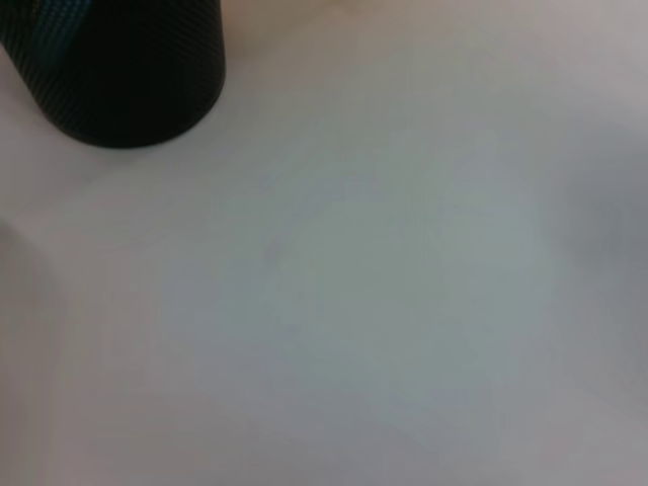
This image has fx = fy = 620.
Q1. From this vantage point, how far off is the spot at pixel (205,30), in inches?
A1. 8.0 in.

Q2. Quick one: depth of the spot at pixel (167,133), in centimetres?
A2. 23.8 cm.

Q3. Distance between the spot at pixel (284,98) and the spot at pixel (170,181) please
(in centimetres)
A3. 5.9 cm.

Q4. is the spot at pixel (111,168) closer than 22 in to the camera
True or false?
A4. True.

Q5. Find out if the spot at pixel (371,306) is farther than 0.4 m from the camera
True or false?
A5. False.

